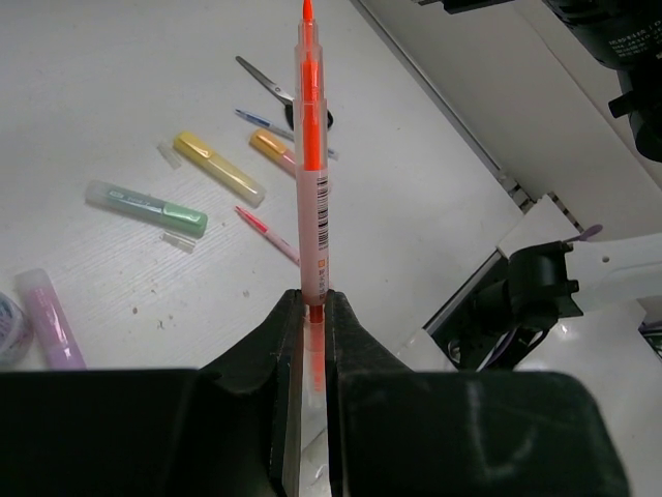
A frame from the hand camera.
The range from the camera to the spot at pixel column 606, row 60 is 8 in.
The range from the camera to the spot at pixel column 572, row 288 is 16 in.
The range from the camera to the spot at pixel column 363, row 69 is 25 in.
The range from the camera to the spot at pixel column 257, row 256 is 18 in.
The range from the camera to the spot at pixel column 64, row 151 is 16 in.
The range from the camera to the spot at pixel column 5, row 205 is 15 in.
